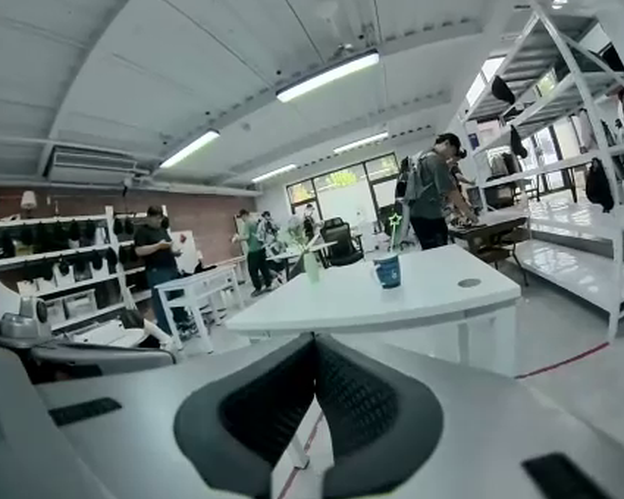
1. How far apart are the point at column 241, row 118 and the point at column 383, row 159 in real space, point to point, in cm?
377.1 cm
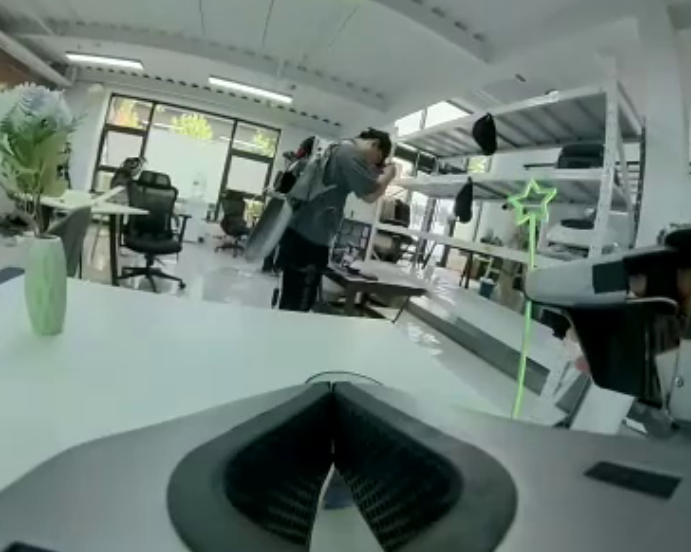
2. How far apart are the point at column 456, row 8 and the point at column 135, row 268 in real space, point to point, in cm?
416.0 cm
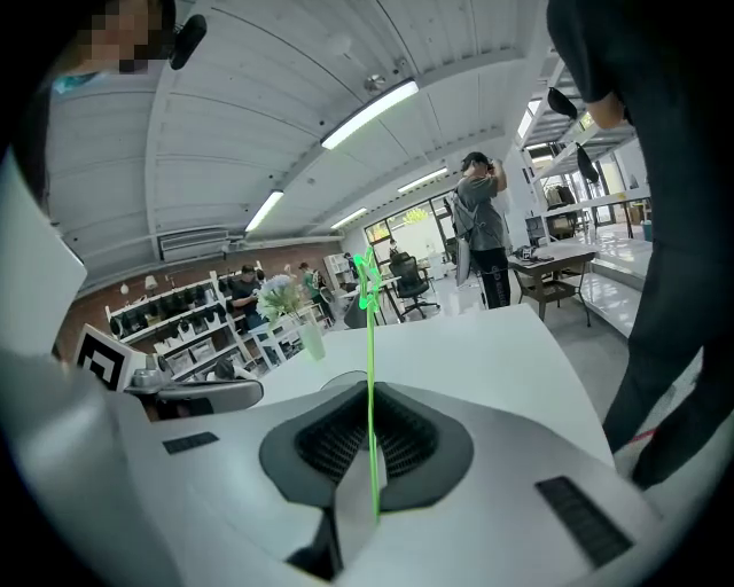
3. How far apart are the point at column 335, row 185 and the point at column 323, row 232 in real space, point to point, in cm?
195.8 cm
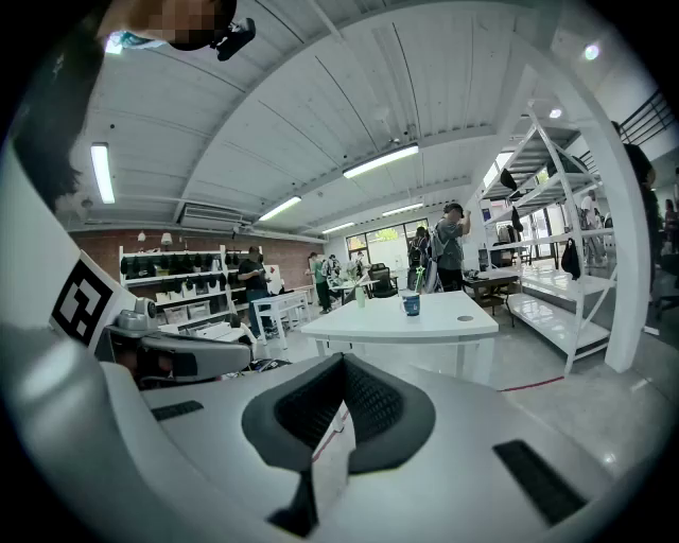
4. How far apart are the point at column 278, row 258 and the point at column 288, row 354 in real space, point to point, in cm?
382.9 cm
